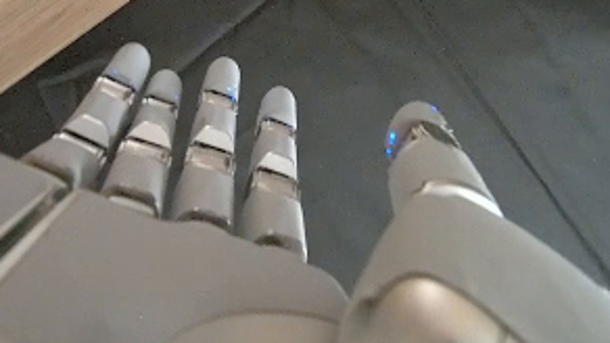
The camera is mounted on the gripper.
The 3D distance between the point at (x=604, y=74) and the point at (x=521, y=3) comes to 13.7 cm.
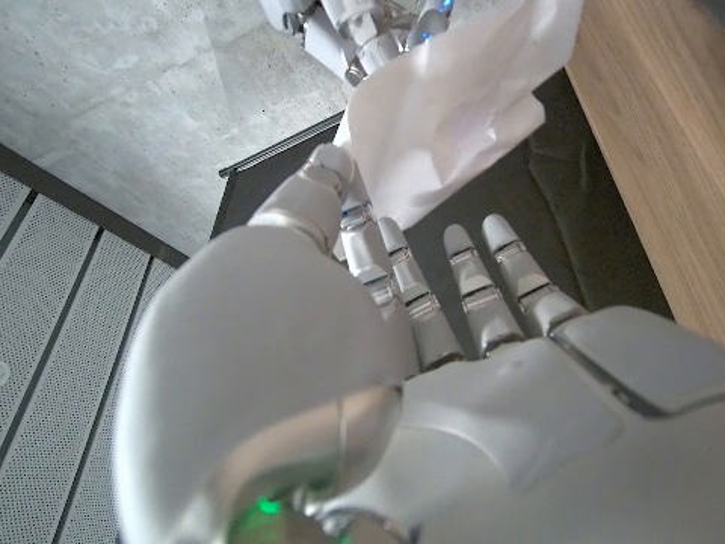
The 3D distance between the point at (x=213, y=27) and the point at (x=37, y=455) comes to 114.3 cm.
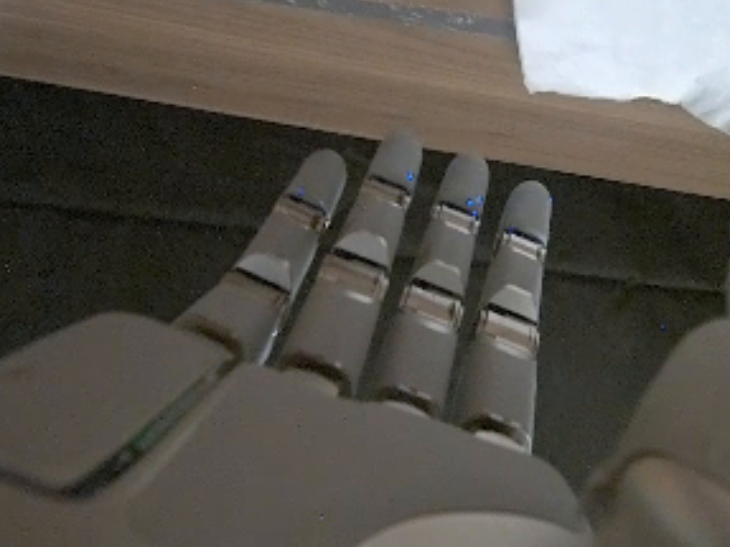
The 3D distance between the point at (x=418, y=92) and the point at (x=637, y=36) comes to 17.4 cm.
